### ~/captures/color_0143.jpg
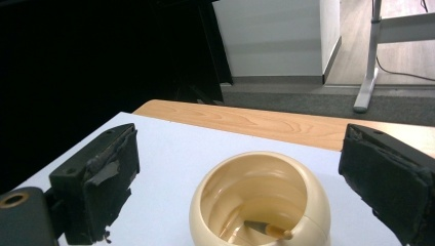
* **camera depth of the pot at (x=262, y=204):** 22 cm
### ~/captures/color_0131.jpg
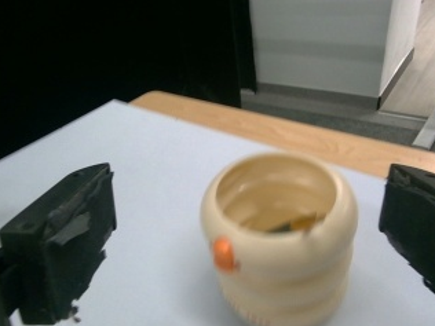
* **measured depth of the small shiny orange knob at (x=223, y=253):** 17 cm
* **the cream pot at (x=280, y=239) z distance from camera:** 17 cm
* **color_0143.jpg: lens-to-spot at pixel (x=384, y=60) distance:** 165 cm
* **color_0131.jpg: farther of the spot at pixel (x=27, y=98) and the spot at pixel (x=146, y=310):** the spot at pixel (x=27, y=98)
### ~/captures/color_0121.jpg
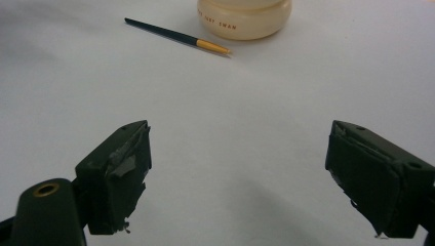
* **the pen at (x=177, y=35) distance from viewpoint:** 24 cm
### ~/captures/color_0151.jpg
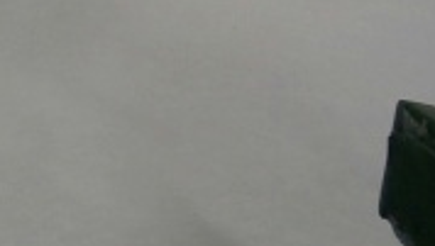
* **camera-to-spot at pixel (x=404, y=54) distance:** 18 cm
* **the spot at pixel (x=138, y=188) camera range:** 15 cm
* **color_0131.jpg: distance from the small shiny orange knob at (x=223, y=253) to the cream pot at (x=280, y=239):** 3 cm
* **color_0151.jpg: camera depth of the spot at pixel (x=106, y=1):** 19 cm
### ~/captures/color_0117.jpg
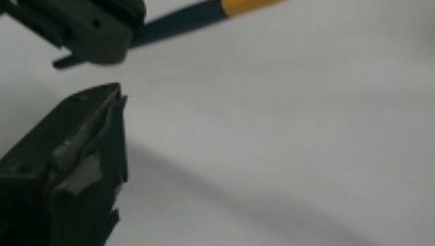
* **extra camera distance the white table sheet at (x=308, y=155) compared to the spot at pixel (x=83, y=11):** 4 cm
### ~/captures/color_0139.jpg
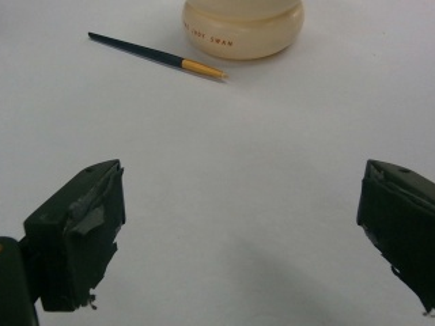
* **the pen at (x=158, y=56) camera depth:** 24 cm
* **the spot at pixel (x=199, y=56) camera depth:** 25 cm
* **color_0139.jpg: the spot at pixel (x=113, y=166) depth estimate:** 9 cm
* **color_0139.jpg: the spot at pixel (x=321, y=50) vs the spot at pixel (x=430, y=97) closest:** the spot at pixel (x=430, y=97)
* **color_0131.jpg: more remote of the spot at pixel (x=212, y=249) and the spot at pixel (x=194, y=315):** the spot at pixel (x=194, y=315)
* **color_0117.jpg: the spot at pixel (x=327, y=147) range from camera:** 19 cm
